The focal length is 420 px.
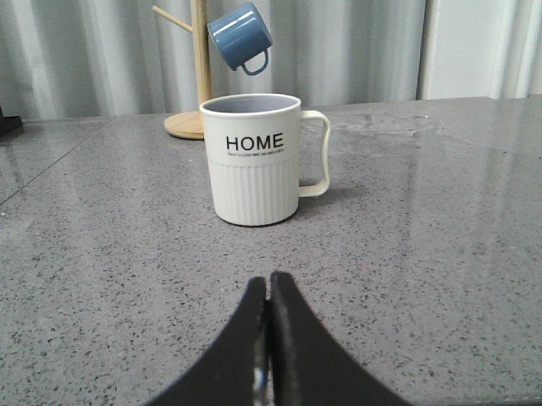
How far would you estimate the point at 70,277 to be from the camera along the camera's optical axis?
29.3 centimetres

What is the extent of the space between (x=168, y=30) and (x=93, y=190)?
39.6cm

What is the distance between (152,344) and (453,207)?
0.903ft

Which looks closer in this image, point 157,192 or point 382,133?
point 157,192

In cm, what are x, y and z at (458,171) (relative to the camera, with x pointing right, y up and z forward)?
(20.3, 2.3, 44.7)

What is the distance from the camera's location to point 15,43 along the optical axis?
71.1cm

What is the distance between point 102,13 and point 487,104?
0.668 metres

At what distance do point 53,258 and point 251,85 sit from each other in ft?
1.760

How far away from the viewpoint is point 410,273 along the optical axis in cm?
28.2

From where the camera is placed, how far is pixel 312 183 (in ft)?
1.414

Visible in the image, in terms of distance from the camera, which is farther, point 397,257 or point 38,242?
point 38,242

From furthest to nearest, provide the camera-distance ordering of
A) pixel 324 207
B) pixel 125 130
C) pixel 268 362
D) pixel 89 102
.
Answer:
1. pixel 89 102
2. pixel 125 130
3. pixel 324 207
4. pixel 268 362

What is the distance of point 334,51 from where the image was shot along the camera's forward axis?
752 mm

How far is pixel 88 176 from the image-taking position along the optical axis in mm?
476

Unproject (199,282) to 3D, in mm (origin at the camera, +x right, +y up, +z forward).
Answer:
(-46, -60, 281)

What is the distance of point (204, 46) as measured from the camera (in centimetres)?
59.1

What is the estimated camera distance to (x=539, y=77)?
761 mm

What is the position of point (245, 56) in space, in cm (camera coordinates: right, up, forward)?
(-3.2, 19.0, 58.0)

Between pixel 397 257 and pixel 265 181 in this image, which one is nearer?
pixel 397 257

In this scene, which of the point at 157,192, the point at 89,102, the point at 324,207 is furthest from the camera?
the point at 89,102

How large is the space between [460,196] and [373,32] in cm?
45.9

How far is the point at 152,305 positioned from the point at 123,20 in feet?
1.956

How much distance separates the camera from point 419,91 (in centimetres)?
78.6
